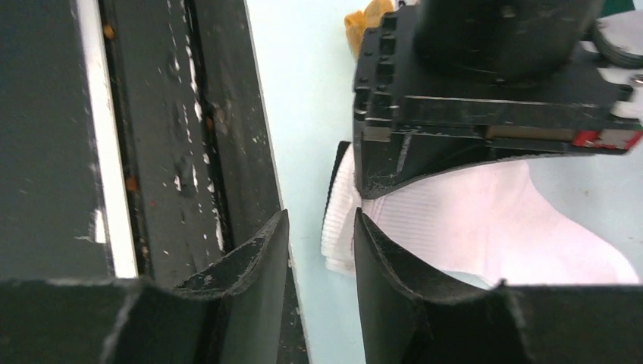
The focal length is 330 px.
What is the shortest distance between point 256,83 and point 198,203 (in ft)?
0.30

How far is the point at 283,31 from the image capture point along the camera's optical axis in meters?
0.22

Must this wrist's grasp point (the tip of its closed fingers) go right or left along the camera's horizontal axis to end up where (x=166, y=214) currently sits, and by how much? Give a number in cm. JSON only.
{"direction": "left", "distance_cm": 9.1}

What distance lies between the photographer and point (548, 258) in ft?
0.82

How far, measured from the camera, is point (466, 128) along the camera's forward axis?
0.13 metres

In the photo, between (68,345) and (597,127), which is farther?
(597,127)

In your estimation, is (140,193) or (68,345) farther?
(140,193)

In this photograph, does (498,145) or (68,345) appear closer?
(68,345)

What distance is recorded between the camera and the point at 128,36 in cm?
19.6

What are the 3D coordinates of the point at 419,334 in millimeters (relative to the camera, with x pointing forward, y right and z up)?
(52, 15, -24)

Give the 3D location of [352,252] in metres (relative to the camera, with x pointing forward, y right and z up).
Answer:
(0.206, 0.018, -0.044)

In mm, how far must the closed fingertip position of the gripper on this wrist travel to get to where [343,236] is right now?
61

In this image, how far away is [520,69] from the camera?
107mm

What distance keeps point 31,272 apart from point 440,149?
0.719ft

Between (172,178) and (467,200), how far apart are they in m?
0.20

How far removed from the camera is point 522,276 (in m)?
0.24

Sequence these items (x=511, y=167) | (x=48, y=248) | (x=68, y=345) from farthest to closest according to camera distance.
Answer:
(x=511, y=167)
(x=48, y=248)
(x=68, y=345)

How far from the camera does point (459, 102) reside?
0.11m

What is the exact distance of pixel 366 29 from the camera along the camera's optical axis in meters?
0.15

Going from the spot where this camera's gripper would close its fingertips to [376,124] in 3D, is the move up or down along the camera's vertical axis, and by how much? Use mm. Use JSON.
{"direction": "up", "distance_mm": 37}

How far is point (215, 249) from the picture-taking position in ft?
0.64

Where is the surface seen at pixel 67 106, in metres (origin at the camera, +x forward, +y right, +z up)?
(0.181, -0.144, 0.042)

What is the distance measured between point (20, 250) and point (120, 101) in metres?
0.09

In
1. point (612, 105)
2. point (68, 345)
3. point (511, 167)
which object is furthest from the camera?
point (511, 167)

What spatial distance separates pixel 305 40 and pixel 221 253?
0.496 ft

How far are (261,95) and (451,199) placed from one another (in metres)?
0.15

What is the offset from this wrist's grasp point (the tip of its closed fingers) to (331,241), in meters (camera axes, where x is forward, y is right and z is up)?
(0.055, 0.006, -0.020)
